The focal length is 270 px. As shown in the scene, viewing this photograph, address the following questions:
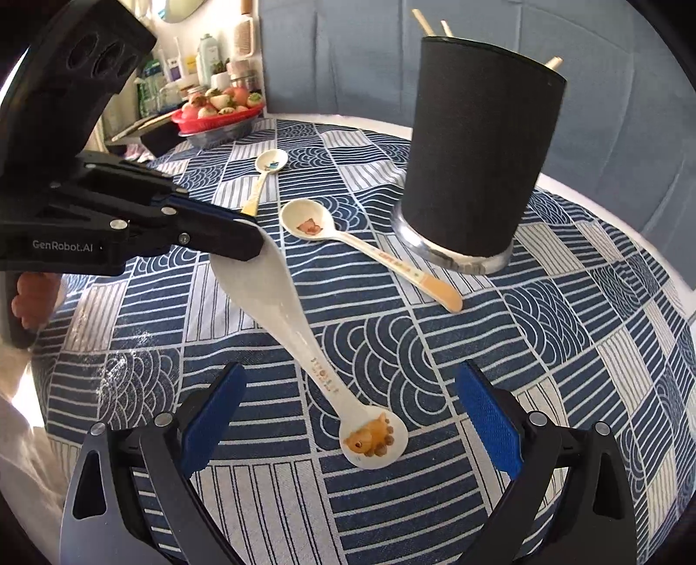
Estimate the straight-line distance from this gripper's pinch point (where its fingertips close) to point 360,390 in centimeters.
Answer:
1.7

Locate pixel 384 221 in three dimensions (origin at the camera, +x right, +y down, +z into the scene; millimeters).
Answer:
(33, -60, 228)

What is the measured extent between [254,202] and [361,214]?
0.101 metres

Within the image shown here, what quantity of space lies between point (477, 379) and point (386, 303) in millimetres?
87

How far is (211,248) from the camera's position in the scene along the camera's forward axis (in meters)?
0.108

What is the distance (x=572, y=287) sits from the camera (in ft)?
0.597

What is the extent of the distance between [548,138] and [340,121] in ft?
1.470

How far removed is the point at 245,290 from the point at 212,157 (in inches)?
13.85

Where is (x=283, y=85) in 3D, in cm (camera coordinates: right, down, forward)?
(-15.3, -49.6, 49.9)

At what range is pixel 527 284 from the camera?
0.181 meters

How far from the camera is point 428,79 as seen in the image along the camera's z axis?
0.409ft

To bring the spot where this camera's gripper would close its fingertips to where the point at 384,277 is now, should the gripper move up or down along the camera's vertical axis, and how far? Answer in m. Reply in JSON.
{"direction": "up", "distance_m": 0.045}

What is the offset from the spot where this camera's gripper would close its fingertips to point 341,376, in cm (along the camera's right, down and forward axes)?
(-0.4, 0.9, 0.8)

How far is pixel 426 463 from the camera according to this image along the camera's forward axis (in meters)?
0.105

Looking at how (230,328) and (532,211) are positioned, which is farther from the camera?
(532,211)

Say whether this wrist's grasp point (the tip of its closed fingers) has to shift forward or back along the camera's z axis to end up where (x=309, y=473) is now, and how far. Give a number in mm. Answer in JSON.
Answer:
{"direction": "back", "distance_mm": 27}

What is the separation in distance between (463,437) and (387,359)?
61 mm

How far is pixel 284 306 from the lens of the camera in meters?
0.128

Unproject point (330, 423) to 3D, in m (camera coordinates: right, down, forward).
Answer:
(-0.008, 0.066, 0.120)

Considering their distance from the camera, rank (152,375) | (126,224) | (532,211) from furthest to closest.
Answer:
(532,211) → (152,375) → (126,224)

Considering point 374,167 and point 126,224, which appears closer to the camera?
point 126,224

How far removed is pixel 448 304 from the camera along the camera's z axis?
16.2 centimetres

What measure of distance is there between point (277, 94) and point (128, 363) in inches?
26.30

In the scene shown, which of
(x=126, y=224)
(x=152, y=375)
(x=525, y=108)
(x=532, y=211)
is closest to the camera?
(x=126, y=224)

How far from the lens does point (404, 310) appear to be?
0.165m

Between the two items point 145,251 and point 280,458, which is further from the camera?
point 280,458

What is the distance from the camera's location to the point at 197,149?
39.4cm
